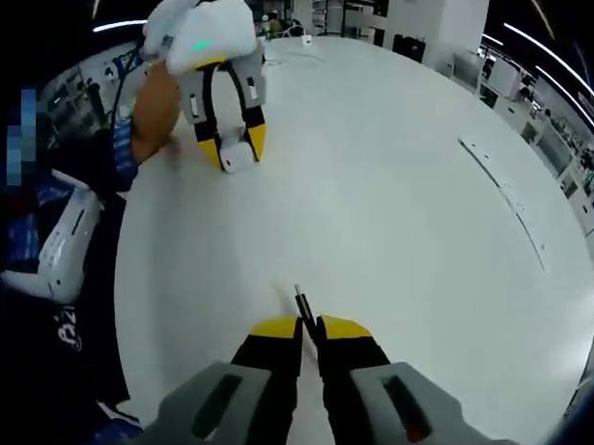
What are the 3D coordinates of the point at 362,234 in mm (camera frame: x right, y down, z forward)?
(61, 11, 183)

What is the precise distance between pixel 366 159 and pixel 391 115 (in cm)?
16.5

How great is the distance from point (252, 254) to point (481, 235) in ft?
0.865

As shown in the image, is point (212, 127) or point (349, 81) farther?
point (349, 81)

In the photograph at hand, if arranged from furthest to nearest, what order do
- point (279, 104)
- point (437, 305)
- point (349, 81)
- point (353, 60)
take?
point (353, 60), point (349, 81), point (279, 104), point (437, 305)

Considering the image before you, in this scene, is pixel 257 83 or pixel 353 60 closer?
pixel 257 83

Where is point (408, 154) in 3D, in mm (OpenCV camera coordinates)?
(155, -97, 246)

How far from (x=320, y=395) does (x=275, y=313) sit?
2.99 inches

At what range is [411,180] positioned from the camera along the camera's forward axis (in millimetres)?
219

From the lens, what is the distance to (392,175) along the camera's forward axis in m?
0.223

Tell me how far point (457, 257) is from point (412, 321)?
89mm

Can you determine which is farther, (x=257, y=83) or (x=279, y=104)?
(x=279, y=104)

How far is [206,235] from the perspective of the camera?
19.0 centimetres

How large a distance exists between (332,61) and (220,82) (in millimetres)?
393

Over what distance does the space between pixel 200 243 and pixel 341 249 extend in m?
0.135

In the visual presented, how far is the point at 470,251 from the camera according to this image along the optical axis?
0.163m

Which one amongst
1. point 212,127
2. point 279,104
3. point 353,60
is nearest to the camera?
point 212,127

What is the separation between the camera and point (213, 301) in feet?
0.506

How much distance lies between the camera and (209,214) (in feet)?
0.666

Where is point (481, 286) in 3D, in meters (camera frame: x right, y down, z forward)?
(0.193, 0.066, 0.140)

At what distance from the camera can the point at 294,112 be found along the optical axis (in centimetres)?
31.2

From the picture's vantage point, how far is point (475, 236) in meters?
0.172

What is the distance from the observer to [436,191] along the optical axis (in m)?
0.209
